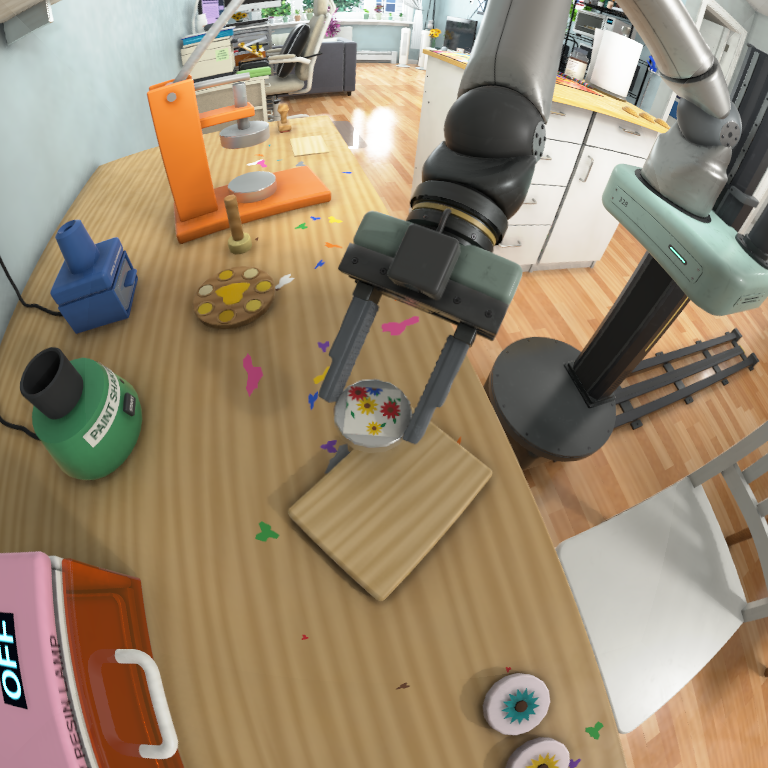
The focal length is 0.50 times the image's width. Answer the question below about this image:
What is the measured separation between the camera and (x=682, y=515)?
609 mm

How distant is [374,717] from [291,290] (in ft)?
1.393

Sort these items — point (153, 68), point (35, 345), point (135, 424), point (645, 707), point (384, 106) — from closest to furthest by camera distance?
point (135, 424), point (35, 345), point (645, 707), point (153, 68), point (384, 106)

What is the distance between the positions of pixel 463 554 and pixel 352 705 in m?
0.147

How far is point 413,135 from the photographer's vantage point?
8.738 feet

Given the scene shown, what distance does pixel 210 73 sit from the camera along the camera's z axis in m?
1.528

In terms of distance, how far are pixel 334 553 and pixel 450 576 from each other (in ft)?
0.298

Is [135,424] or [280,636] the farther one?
[135,424]

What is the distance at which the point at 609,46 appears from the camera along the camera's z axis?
0.937 metres

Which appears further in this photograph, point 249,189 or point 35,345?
point 249,189

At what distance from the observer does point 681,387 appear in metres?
1.372

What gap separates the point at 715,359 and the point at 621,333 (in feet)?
4.339

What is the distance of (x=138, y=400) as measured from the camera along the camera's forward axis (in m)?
0.317

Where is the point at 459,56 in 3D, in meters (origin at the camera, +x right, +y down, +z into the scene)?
(0.293, -1.270, 1.072)

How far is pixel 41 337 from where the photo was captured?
0.366 m

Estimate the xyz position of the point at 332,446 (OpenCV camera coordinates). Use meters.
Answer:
(-0.044, 0.053, 0.320)

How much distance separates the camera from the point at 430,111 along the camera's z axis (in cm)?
133.0

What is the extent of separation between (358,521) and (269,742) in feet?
0.635

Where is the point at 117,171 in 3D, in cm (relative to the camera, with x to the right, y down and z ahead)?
(-62.7, -50.0, 64.3)

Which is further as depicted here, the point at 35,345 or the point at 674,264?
the point at 674,264

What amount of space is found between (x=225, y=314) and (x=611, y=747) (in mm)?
568

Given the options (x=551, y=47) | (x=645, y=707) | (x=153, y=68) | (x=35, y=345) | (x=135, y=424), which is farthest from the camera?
(x=153, y=68)

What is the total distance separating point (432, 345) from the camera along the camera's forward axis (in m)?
0.389
